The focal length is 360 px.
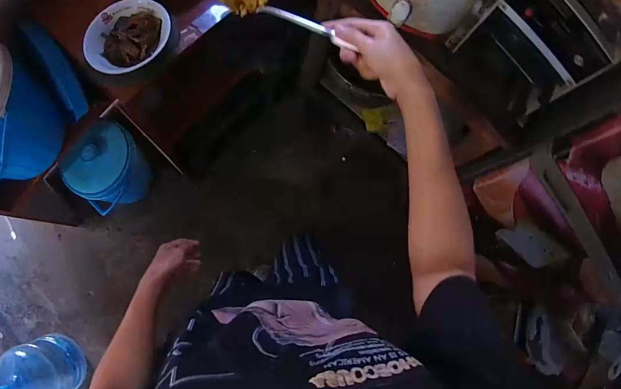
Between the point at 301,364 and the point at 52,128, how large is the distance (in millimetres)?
895

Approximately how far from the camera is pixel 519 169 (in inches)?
29.37

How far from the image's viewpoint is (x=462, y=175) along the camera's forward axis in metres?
0.94

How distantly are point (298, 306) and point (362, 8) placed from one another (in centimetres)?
75.1

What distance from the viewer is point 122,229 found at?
130.0 cm

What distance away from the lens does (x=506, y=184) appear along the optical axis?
79.8cm

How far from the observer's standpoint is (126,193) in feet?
3.51

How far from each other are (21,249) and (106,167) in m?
0.74

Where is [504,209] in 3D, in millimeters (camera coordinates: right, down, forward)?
(511, 35, 838)

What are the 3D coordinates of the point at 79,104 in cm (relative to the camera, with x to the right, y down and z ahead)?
(-53.7, -22.2, 70.7)

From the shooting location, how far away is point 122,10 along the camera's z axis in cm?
52.4

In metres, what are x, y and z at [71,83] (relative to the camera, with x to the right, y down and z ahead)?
(-0.539, -0.267, 0.669)

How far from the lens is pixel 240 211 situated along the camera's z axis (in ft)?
4.29

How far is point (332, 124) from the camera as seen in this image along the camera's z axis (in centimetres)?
131.8

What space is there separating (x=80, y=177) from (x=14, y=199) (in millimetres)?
234

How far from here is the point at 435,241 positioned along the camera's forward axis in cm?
38.5

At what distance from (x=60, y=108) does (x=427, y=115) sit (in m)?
0.91
